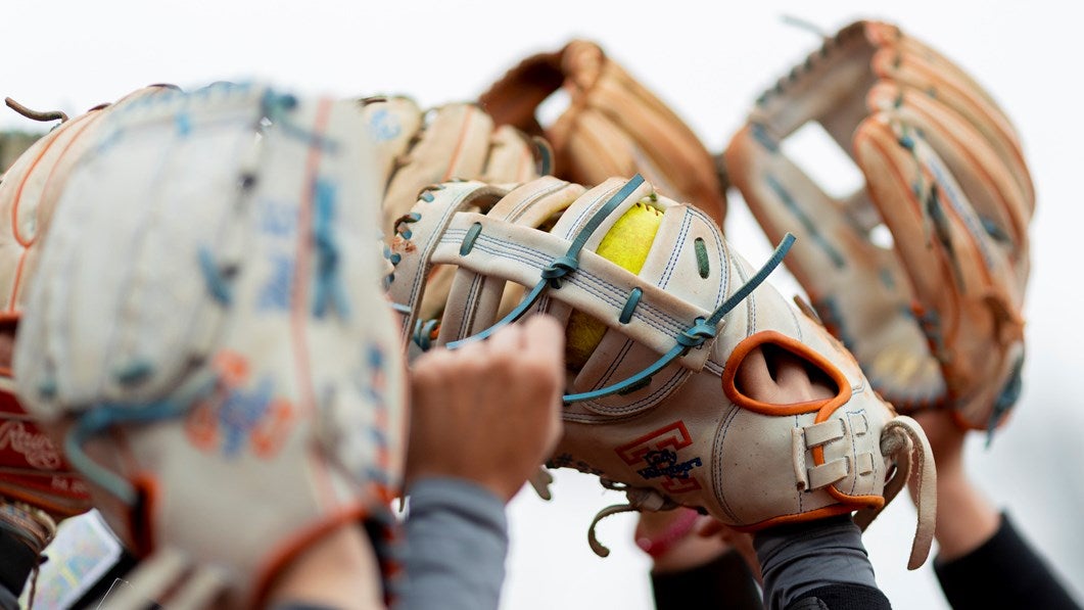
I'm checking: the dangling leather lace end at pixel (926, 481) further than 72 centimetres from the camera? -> yes
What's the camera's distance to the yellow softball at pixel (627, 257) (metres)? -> Somewhere near 0.907 metres.
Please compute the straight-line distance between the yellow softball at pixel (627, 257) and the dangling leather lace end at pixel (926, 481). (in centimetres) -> My estimate is 19.2 centimetres.
